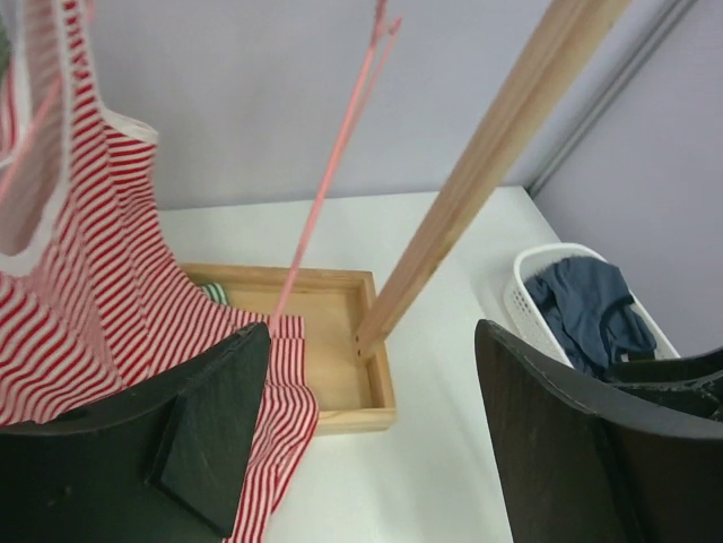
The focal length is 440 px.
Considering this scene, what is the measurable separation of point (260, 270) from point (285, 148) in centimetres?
20.9

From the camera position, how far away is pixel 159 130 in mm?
615

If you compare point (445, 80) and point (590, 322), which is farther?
point (590, 322)

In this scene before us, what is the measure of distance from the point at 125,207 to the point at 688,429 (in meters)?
0.50

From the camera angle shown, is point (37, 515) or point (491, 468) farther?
point (491, 468)

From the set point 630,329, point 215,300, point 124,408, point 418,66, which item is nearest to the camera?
point 124,408

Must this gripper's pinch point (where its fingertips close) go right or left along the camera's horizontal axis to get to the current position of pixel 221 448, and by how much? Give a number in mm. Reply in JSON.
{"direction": "left", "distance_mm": 35}

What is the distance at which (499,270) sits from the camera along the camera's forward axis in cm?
87.1

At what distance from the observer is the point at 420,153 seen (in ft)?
2.79

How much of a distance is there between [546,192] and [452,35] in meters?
0.53

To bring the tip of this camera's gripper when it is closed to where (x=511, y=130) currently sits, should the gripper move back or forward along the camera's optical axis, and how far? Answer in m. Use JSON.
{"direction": "forward", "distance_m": 0.184}

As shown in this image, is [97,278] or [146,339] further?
[146,339]

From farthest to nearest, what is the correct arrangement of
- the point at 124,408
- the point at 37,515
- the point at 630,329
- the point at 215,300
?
the point at 630,329 > the point at 215,300 > the point at 124,408 > the point at 37,515

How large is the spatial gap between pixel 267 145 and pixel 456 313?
427 mm

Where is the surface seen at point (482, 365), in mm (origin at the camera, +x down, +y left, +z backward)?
(29, -36, -136)

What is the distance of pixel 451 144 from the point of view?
860mm

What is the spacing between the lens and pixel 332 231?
80.7 cm

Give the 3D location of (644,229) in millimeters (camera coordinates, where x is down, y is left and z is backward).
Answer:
(-84, -539, -850)

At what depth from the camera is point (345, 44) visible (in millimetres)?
604

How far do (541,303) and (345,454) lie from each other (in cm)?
45.2

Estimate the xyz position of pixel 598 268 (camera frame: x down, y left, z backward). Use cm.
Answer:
(-0.7, -43.6, -82.8)

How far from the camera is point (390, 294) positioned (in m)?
0.54

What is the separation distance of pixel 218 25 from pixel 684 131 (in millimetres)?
773

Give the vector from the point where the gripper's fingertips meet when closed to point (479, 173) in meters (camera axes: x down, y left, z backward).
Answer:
(-0.102, -0.093, -0.220)

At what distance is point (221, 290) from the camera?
63.5 centimetres

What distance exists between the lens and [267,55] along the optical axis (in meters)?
0.58

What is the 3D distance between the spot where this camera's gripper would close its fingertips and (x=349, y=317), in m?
0.56
